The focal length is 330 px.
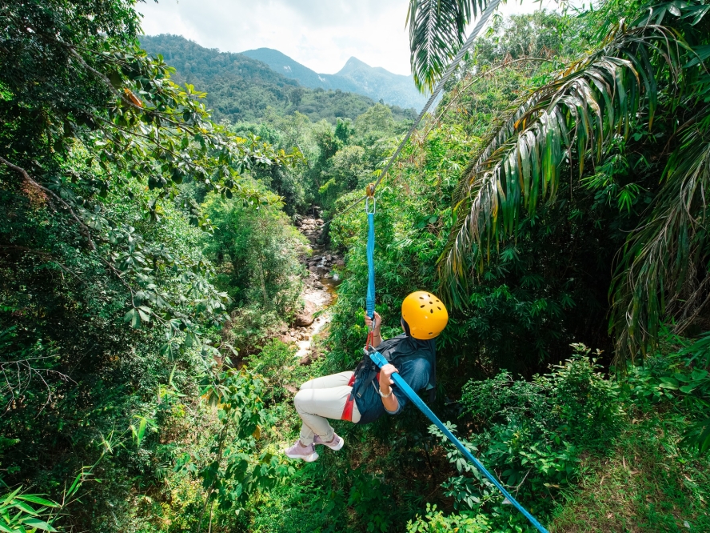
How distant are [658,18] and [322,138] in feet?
93.4

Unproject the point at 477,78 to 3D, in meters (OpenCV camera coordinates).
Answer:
(1.98, -3.03, 5.36)

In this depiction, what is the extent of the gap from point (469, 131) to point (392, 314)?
3422mm

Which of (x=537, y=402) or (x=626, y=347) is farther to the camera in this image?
(x=537, y=402)

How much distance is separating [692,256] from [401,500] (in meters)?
4.07

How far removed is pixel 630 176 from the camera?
3.31 m

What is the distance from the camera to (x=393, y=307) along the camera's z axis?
4547 millimetres

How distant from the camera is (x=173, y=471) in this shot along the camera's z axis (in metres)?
5.85

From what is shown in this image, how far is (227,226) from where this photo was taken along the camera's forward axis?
14.6 meters

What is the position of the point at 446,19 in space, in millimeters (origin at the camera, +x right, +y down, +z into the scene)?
(810, -2172, 2935)

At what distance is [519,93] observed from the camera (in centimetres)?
471

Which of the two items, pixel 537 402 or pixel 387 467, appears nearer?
pixel 537 402

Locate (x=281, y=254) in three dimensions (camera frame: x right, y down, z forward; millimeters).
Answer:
(-3111, -527, 14355)

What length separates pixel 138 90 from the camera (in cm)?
337

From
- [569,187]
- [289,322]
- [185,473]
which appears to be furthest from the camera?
[289,322]

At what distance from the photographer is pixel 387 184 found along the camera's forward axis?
16.6ft

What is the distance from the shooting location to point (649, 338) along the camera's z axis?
7.51ft

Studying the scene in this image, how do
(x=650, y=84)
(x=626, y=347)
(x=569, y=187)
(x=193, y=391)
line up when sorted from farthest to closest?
1. (x=193, y=391)
2. (x=569, y=187)
3. (x=626, y=347)
4. (x=650, y=84)

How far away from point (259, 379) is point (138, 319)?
134cm

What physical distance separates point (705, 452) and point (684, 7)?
2.94 m

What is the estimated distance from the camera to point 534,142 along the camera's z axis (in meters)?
2.14

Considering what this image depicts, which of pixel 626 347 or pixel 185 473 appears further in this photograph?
pixel 185 473

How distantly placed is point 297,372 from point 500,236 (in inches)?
293
